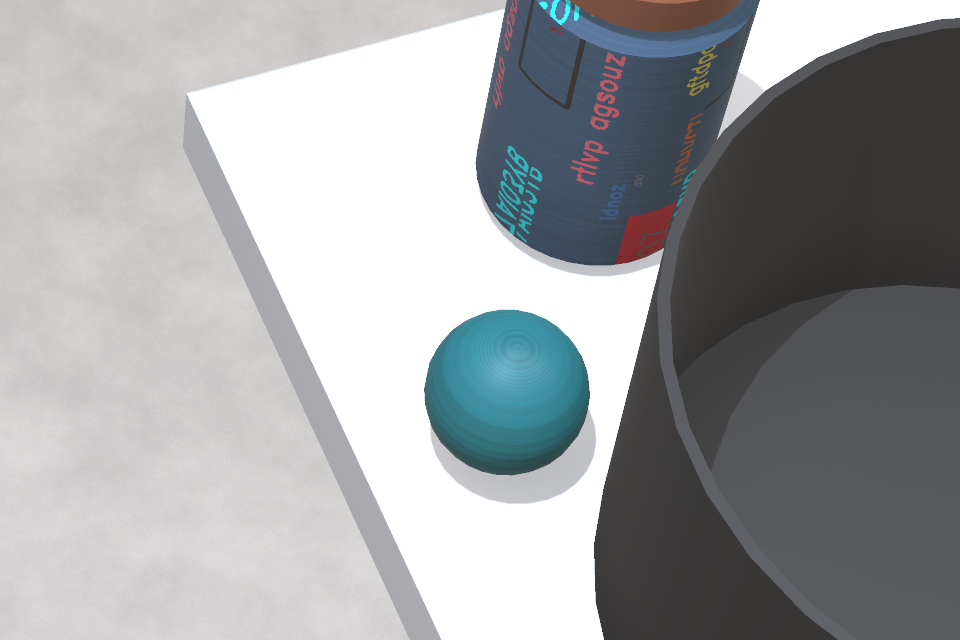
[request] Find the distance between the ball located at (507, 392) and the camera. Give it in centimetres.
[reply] approx. 74.8 centimeters
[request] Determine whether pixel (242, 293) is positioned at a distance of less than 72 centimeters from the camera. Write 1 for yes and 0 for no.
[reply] 0
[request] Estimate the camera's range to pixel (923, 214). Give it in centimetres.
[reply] approx. 79.8 centimeters
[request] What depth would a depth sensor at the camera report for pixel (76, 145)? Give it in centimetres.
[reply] approx. 172.1 centimeters
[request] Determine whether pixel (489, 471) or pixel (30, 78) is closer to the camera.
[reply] pixel (489, 471)
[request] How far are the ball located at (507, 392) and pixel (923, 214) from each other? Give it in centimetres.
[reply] approx. 13.1 centimeters
